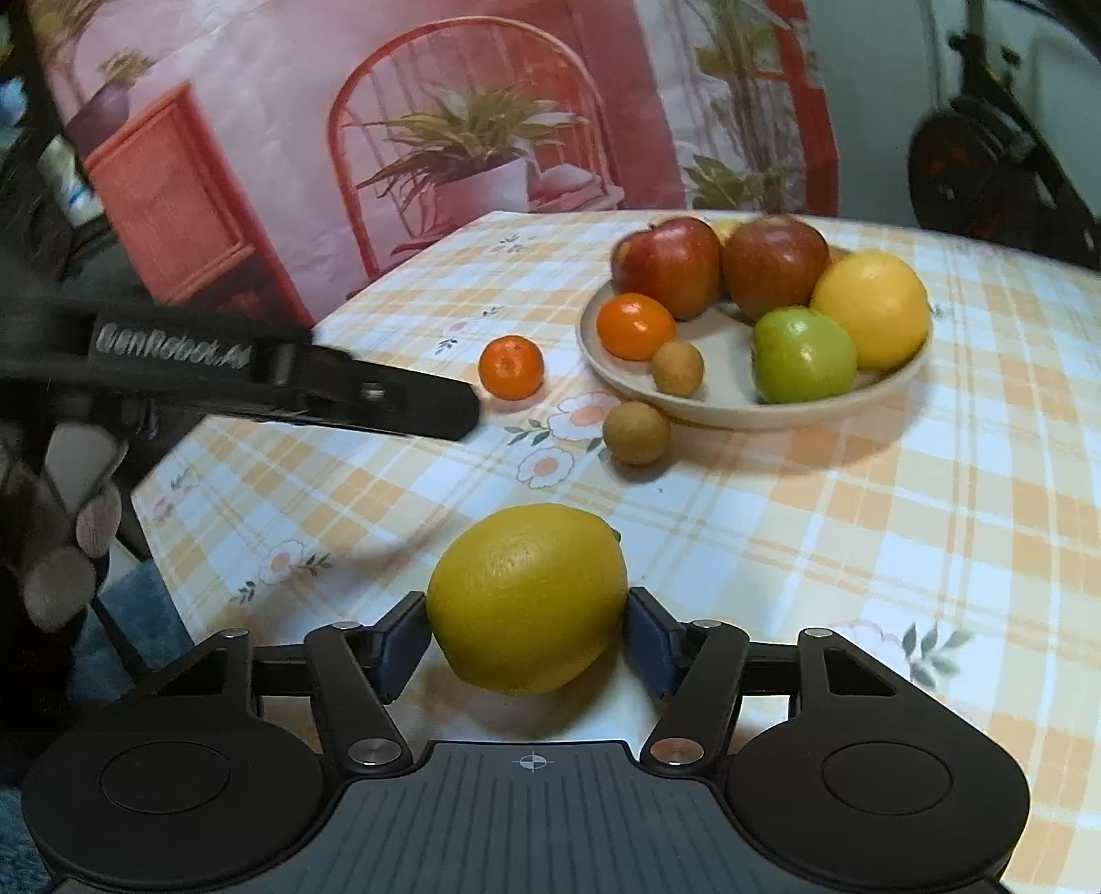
To pick up the yellow fruit seen at column 525, row 600, how wide is it across (mm)? No need to be exact.
51 mm
What is the distance between the camera and the yellow fruit seen at column 525, row 600 (mm)? No need to be exact.
115 mm
How far would I have to move to get from the tangerine seen at column 636, row 324 to the yellow fruit seen at column 525, row 600 in a straight line (mm)? No need to be exact.
184 mm
